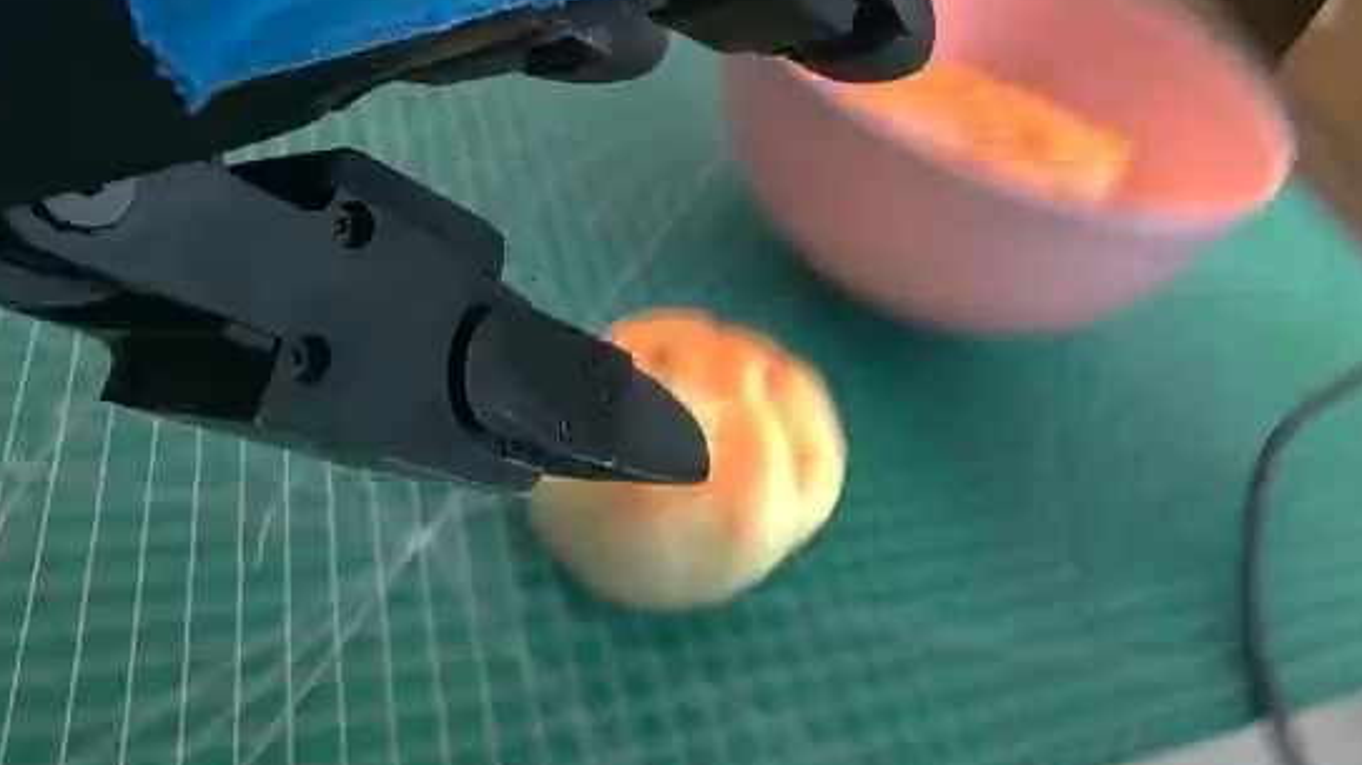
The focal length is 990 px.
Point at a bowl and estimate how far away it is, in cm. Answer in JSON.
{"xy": [924, 234], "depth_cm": 27.3}
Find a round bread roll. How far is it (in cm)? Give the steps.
Position in the image: (645, 543)
Opposite edges: (632, 605), (762, 337)
Span in the image = sqrt((762 - 632)^2 + (605 - 337)^2) = 298 px
Physical span ≈ 7.0 cm
Distance = focal length * physical span / span in the image = 990 * 7.0 / 298 = 23.3 cm
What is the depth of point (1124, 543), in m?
0.30
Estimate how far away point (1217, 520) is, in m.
0.32
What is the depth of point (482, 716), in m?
0.20
